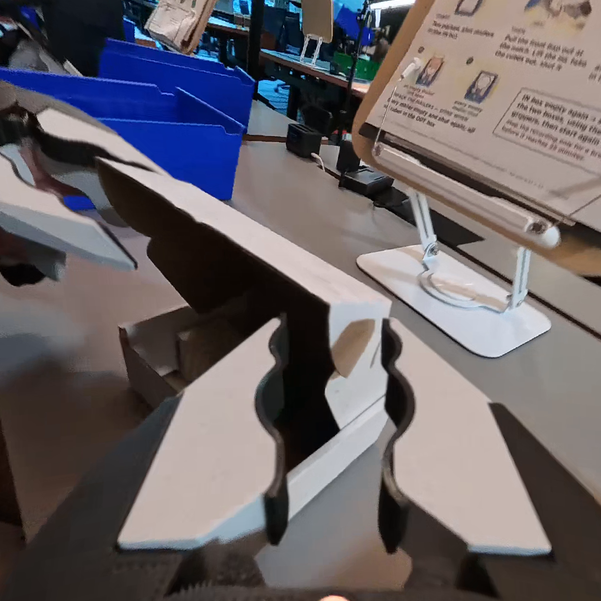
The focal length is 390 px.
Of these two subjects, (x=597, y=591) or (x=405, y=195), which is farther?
(x=405, y=195)

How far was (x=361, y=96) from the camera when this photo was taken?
2.370 meters

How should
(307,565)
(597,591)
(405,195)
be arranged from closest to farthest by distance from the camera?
1. (597,591)
2. (307,565)
3. (405,195)

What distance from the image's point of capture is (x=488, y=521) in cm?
5.9

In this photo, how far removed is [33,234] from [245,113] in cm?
79.4

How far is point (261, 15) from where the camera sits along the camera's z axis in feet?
5.359

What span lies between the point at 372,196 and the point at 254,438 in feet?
2.421

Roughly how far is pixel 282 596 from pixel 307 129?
960 mm

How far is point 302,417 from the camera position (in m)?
0.224

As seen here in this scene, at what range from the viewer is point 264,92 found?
473.3cm

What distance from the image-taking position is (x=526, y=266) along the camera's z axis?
0.388 meters

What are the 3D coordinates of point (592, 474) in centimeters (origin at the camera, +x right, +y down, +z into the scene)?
(23.6, 14.0, 27.6)

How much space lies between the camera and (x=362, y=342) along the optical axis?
16.0 cm

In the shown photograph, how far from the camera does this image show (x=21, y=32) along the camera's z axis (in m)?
0.894

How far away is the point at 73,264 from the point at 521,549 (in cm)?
44.5

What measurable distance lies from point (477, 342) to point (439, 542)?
0.383m

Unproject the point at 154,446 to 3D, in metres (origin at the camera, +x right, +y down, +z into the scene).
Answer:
(-0.030, 0.030, 0.080)

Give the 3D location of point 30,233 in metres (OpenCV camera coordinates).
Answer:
(-0.133, -0.030, 0.214)

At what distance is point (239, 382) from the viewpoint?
0.321 feet

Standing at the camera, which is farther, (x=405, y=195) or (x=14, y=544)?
(x=405, y=195)

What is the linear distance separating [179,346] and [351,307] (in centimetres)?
17.3

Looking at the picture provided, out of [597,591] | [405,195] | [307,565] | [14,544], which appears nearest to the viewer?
[597,591]
